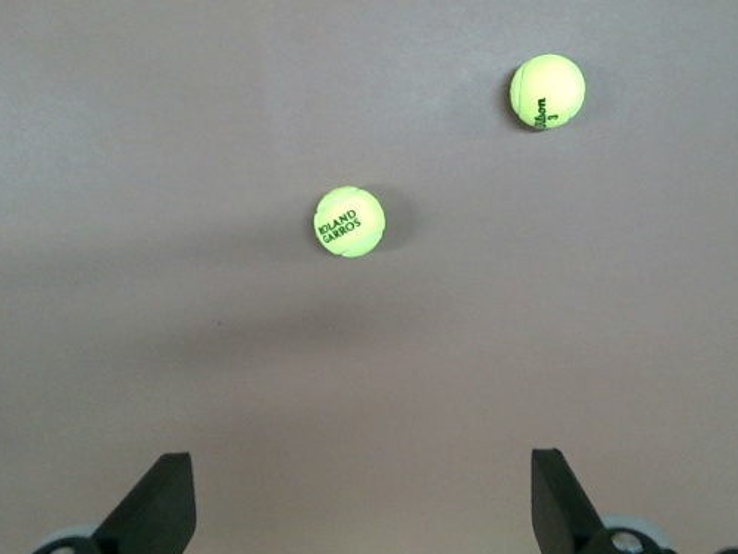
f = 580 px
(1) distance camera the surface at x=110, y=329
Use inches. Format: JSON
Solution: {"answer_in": 25.1}
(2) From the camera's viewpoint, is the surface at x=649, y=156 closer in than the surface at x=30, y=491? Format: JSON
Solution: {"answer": true}
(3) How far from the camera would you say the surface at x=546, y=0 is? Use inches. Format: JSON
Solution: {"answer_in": 21.0}
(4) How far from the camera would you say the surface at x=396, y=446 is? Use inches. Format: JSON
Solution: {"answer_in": 25.9}
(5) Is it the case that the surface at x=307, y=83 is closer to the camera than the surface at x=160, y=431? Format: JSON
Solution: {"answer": true}
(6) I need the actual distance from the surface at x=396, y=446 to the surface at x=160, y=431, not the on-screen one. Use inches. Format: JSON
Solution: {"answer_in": 10.5}
